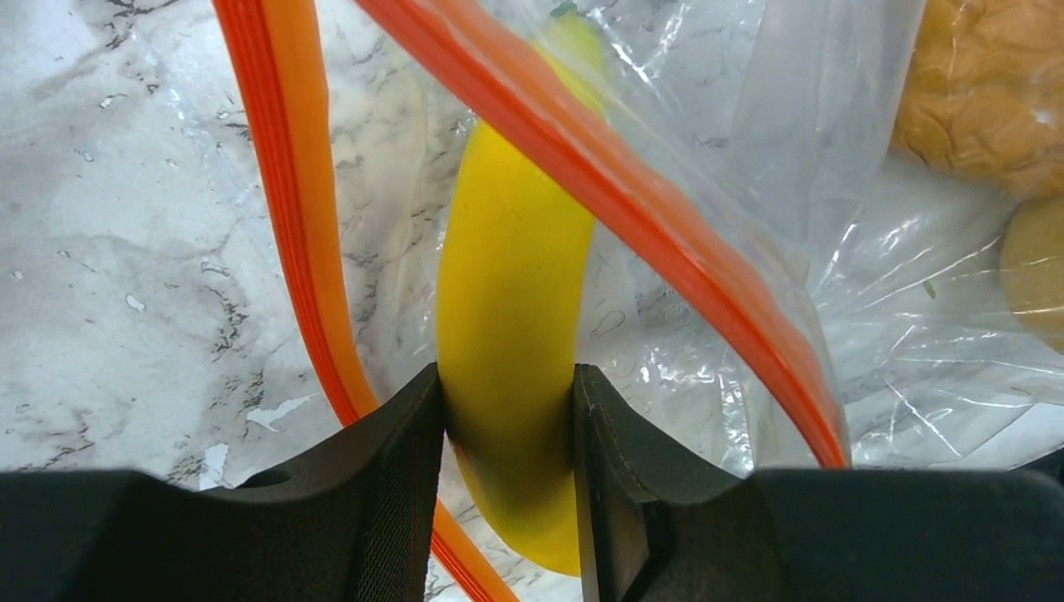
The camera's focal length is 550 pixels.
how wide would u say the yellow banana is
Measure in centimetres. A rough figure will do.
roughly 3cm
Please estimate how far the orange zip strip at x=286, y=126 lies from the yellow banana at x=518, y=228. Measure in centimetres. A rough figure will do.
roughly 6cm
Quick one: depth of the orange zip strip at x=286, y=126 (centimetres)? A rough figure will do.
roughly 12cm
